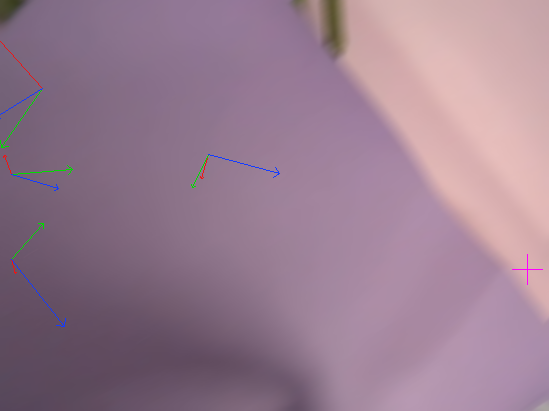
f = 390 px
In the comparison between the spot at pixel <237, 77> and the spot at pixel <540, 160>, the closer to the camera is the spot at pixel <237, 77>.
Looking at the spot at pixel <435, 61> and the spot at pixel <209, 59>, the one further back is the spot at pixel <435, 61>.
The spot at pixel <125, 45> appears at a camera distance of 75 millimetres.
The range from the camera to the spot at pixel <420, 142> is 111 millimetres.
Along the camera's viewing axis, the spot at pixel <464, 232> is 123 millimetres out.
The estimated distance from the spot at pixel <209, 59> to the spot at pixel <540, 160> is 122 millimetres.
